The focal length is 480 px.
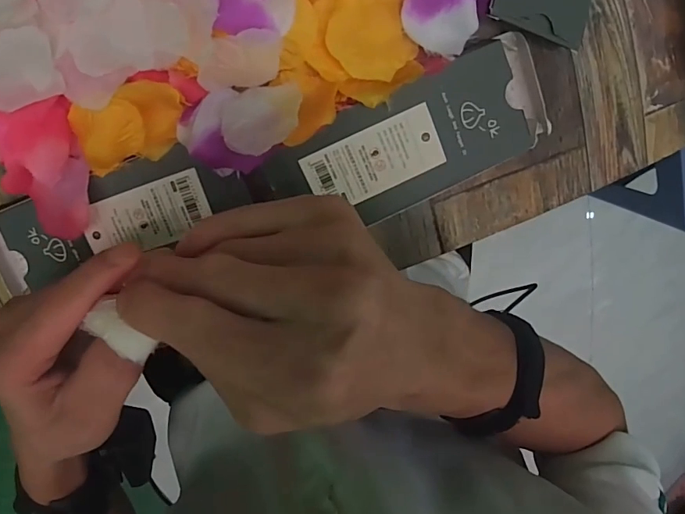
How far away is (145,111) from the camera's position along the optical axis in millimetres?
215

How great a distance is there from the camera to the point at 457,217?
0.952 feet

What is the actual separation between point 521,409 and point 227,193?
0.622 ft

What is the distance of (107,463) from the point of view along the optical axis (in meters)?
0.247

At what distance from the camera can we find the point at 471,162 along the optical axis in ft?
0.851

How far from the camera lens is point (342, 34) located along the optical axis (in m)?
0.212

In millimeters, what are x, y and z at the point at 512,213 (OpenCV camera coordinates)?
(111, -26, 297)

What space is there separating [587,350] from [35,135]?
64.00 inches

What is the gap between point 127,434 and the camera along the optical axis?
0.256 m

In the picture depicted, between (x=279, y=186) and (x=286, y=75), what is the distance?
57 mm

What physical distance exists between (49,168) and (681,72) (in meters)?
0.420

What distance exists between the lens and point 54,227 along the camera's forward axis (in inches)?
8.68

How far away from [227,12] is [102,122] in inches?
3.29

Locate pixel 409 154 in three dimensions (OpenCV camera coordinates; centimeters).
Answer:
(3.7, -5.4, 25.0)

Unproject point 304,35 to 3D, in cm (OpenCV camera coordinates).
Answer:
(-1.6, -10.5, 21.2)

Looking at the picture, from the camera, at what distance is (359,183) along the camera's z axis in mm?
253

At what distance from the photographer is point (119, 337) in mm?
158
